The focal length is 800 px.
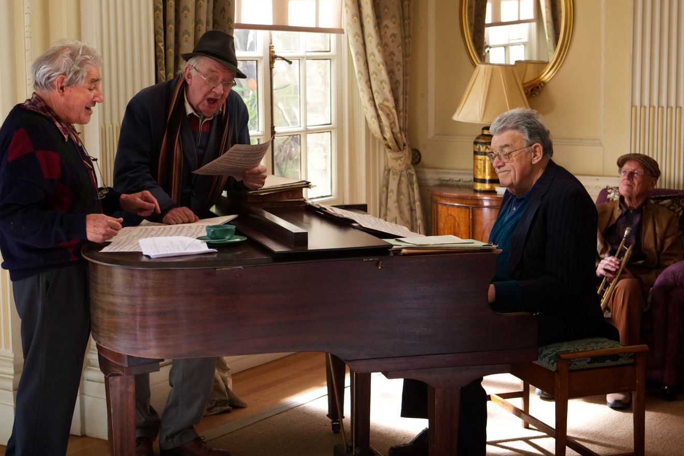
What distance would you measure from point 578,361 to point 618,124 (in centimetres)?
256

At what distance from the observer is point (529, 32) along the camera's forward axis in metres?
5.16

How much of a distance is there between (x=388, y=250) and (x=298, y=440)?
1534mm

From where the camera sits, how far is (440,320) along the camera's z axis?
220cm

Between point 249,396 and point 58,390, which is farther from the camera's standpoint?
point 249,396

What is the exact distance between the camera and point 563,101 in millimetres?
5073

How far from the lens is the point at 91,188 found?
2.58 meters

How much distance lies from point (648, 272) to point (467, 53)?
203 centimetres

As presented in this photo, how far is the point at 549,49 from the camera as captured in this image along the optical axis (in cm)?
508

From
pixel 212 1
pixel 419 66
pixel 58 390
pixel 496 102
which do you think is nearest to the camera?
pixel 58 390

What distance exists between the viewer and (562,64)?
5.05 meters

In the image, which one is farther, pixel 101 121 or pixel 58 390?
pixel 101 121

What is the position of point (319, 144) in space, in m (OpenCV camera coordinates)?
(-0.14, -0.53, 5.04)

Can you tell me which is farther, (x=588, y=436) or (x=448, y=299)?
(x=588, y=436)

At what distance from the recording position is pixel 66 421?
2591 millimetres

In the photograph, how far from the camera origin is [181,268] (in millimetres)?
2054

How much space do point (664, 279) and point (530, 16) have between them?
208 cm

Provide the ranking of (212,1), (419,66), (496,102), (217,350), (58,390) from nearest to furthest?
(217,350) < (58,390) < (212,1) < (496,102) < (419,66)

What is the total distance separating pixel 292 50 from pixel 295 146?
558mm

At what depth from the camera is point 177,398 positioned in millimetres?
3168

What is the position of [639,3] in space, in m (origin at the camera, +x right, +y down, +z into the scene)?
(1.68, -1.26, 4.55)

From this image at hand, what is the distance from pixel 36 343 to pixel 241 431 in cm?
126

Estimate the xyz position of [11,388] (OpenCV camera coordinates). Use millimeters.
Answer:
(-1349, 654, 3273)
